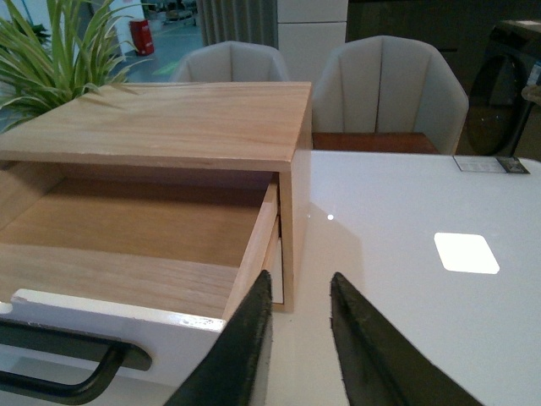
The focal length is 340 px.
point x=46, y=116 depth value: 17 in.
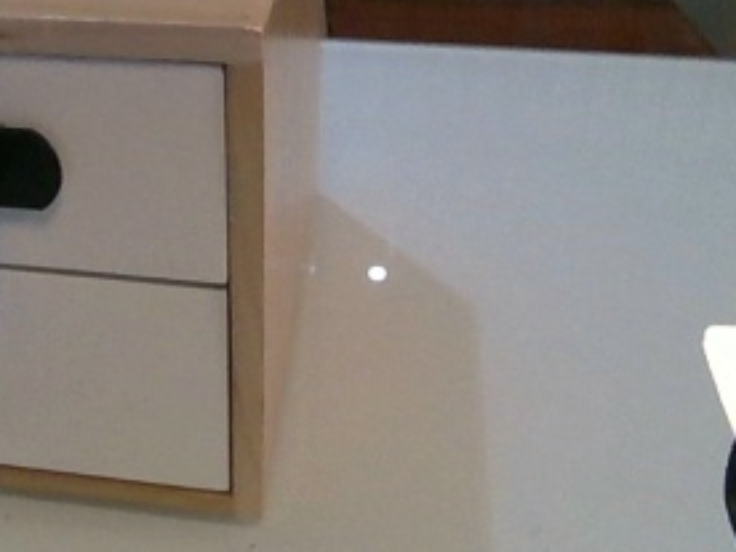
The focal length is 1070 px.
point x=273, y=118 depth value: 13 in.
